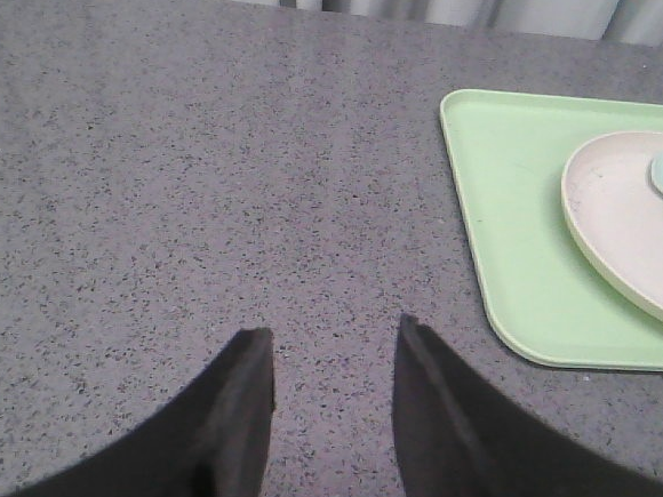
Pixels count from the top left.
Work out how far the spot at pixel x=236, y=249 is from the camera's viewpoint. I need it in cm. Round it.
36 centimeters
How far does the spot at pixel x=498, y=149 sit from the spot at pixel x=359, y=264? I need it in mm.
175 millimeters
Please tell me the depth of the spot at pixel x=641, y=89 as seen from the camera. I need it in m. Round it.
0.55 meters
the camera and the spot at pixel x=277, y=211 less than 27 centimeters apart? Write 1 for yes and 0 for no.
0
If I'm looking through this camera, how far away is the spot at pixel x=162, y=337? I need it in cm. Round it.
31 centimeters
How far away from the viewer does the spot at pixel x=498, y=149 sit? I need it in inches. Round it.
18 inches
